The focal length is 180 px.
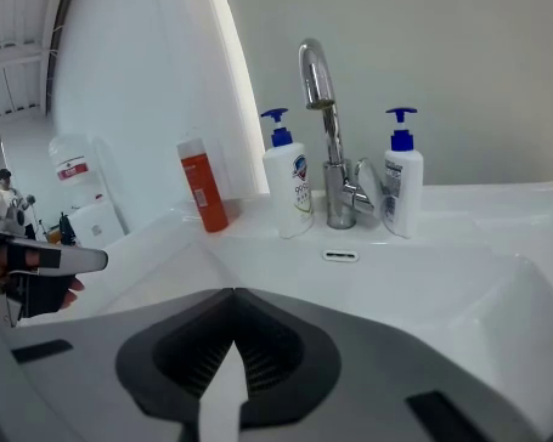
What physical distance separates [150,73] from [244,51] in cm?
30.9

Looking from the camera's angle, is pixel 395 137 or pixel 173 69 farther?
pixel 173 69

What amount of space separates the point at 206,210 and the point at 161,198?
359mm

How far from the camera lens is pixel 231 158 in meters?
0.439

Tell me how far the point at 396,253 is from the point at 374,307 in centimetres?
10.2

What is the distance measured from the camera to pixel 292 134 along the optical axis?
0.480 meters

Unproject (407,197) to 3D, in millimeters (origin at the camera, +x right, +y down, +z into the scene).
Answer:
(175, -26, 227)

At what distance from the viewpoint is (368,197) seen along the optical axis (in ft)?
0.738

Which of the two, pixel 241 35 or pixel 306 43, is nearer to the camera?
pixel 306 43

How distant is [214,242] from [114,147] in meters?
0.746

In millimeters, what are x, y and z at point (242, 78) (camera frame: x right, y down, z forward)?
(-84, -415, 435)

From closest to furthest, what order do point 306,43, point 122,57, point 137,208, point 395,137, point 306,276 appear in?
1. point 306,43
2. point 395,137
3. point 306,276
4. point 122,57
5. point 137,208

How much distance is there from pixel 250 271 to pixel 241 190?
0.730 feet

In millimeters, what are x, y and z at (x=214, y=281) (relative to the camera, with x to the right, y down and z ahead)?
(-135, 139, 396)

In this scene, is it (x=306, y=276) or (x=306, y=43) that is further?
(x=306, y=276)

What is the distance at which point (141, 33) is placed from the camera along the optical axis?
0.305m

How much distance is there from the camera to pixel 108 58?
1.278ft

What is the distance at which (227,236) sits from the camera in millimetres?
361

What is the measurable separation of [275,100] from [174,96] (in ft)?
0.944

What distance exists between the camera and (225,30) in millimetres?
355

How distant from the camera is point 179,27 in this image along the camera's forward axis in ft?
0.905

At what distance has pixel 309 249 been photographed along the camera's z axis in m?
0.306

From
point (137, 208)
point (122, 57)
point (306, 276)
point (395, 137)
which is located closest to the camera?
point (395, 137)
